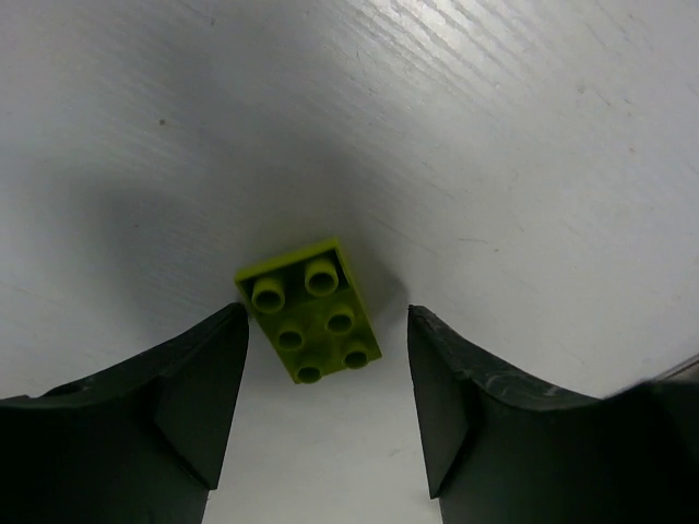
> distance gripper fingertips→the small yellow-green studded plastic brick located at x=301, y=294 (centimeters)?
Something like 2.6 centimeters.
